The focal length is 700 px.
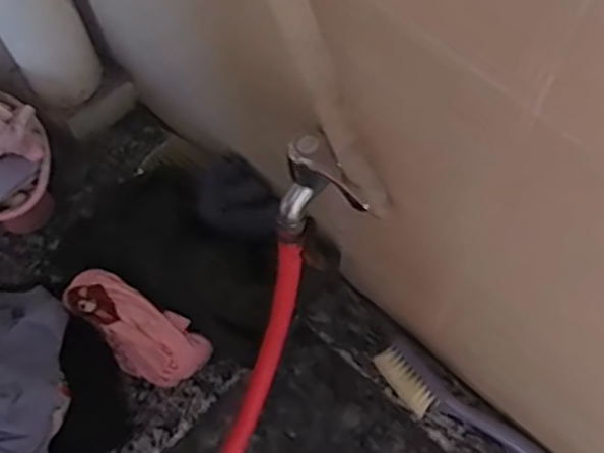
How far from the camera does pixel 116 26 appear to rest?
712 millimetres

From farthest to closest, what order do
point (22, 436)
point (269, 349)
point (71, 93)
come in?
point (71, 93) → point (269, 349) → point (22, 436)

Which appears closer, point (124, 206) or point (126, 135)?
point (124, 206)

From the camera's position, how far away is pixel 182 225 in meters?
0.663

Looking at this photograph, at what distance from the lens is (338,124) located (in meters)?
0.385

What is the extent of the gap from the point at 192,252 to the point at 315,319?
0.442ft

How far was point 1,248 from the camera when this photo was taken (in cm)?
73.5

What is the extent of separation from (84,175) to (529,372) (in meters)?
0.508

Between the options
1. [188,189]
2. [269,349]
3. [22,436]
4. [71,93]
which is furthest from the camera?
[71,93]

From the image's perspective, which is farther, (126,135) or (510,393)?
(126,135)

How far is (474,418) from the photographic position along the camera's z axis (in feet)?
2.064

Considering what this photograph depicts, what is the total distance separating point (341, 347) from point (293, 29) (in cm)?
42.0

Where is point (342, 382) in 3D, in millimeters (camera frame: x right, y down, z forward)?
(47, 182, 811)

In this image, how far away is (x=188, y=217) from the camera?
26.20 inches

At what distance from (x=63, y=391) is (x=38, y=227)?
23.0 cm

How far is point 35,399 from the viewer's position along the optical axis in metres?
0.512

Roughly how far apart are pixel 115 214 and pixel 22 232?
13.8 centimetres

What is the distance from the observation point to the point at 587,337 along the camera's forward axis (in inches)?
25.13

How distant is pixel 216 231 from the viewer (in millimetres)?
654

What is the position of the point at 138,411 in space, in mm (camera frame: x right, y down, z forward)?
(-152, 172, 656)

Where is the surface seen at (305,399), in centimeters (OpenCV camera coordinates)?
(0.4, 20.0, 80.4)

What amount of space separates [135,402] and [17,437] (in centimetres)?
16.8

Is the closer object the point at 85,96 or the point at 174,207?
the point at 174,207
